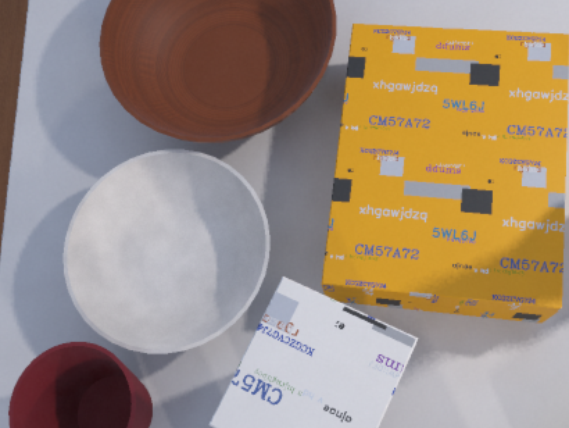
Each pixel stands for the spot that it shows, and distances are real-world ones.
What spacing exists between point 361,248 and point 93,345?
19.0cm

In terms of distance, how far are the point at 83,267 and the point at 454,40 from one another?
0.323 m

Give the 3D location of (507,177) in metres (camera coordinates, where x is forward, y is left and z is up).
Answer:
(0.476, -0.153, 0.025)

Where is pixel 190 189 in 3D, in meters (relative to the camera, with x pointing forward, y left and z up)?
(0.549, 0.074, 0.019)

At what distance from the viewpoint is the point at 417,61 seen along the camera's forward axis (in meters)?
0.512

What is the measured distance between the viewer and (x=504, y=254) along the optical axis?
459 millimetres

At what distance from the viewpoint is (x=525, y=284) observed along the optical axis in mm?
452

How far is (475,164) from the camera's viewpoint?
48.2cm

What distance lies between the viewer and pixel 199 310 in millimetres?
526

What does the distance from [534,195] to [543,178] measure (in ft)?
0.044

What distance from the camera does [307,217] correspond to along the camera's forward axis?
0.546 m

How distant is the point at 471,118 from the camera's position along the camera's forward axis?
0.493 meters

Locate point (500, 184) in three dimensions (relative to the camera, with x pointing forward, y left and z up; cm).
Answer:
(47.5, -14.8, 2.0)

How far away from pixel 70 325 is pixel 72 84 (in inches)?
8.35

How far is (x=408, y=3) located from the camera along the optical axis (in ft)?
1.953

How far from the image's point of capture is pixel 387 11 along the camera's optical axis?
595 millimetres
